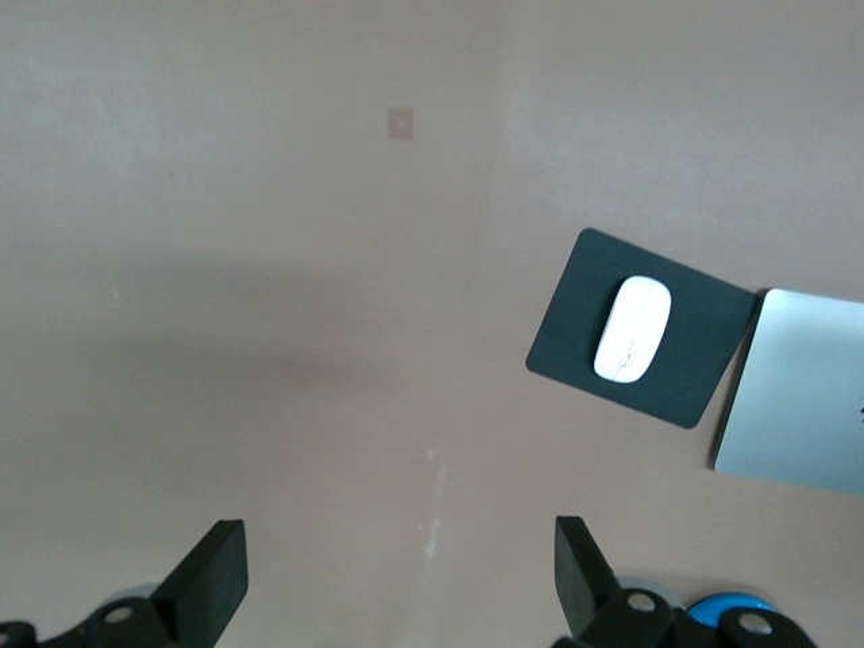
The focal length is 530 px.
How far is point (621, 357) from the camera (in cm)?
54.1
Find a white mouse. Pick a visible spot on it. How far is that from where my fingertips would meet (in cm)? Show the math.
Where the fingertips would meet: pixel (403, 527), depth ~ 16.4 cm
White mouse: pixel (635, 330), depth ~ 53.1 cm
Ahead = object depth - fingertip depth = 53.1 - 16.4 = 36.7 cm
Right of the fingertips ~ 21.3 cm
Down from the fingertips ~ -6.2 cm
Distance = sqrt(ahead**2 + right**2 + down**2) = sqrt(36.7**2 + 21.3**2 + (-6.2)**2) = 42.9 cm
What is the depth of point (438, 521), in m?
0.607
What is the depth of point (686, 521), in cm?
60.5
